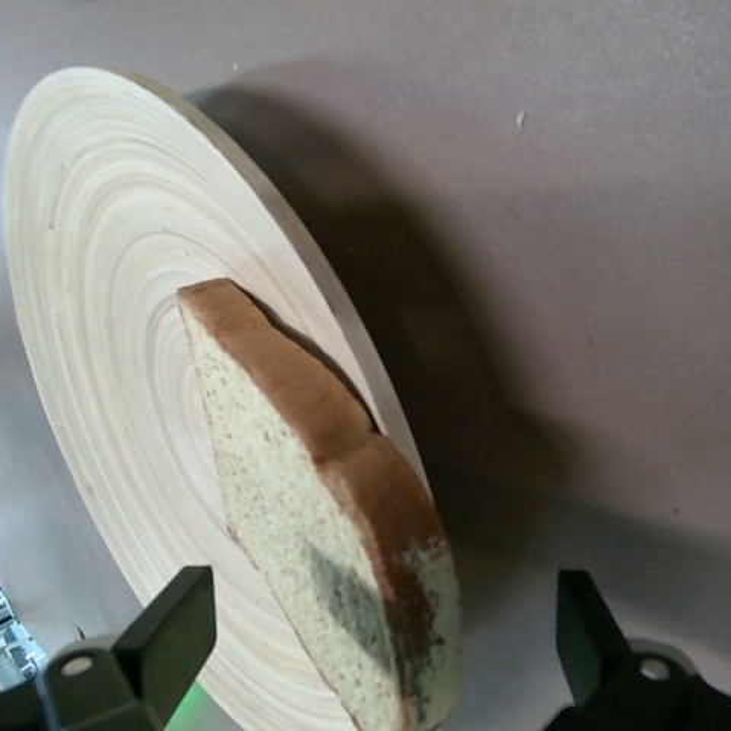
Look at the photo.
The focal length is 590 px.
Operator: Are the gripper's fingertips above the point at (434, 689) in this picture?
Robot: Yes
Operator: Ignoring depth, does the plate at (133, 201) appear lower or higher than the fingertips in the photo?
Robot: Higher
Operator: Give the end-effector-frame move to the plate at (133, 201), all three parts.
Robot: Left: 0.102 m, then up: 0.116 m, then forward: 0.075 m
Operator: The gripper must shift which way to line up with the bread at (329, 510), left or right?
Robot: Left
